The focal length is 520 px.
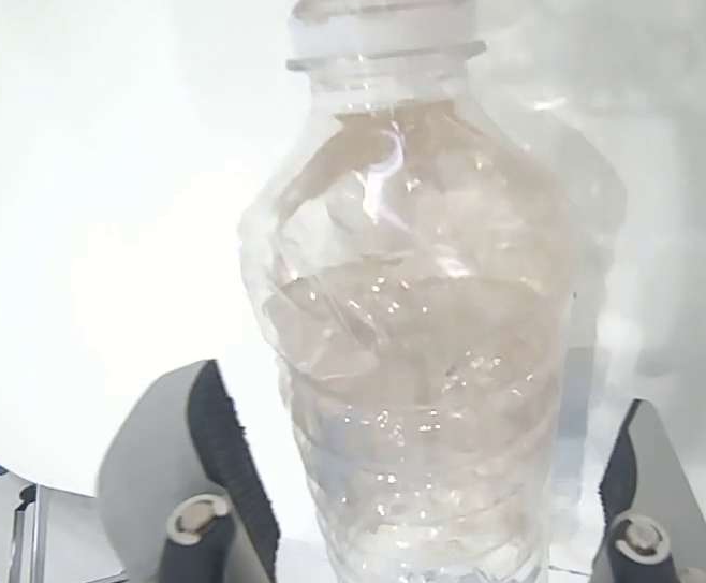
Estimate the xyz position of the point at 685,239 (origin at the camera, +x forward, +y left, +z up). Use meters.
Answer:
(0.109, -0.074, 0.013)

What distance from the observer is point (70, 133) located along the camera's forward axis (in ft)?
0.56

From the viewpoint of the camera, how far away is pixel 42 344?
0.23 metres

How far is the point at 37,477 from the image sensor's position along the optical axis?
0.32 m

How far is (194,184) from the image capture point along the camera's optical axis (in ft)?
0.52

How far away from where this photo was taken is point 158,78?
5.83 inches

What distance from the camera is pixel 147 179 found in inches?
6.53

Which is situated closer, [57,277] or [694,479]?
[694,479]

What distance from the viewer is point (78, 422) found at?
25.9 centimetres

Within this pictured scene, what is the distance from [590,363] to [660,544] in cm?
6.5

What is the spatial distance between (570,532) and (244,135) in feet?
0.54

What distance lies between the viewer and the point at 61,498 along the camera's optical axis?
1846 millimetres

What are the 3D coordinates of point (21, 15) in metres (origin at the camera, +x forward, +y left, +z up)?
(0.156, 0.086, 0.071)

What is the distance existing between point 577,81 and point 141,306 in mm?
157

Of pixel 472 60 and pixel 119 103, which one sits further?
pixel 119 103

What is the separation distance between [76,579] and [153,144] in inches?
101.00

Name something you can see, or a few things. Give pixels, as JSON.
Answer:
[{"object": "clear plastic bottle", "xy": [416, 363]}]

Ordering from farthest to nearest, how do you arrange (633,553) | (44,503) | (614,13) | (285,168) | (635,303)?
(44,503) > (285,168) > (635,303) > (614,13) > (633,553)
